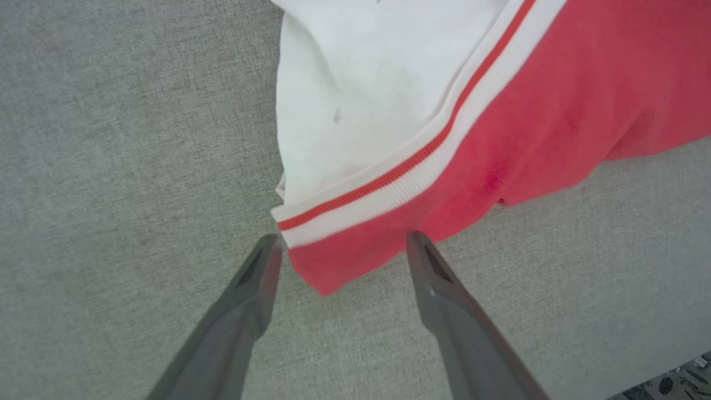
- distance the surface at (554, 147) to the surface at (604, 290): 3 inches
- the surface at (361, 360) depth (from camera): 6 inches
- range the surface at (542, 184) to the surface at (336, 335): 5 inches
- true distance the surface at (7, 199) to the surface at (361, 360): 7 inches
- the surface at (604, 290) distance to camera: 6 inches
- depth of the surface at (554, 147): 6 inches
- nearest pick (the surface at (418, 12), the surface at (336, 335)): the surface at (418, 12)
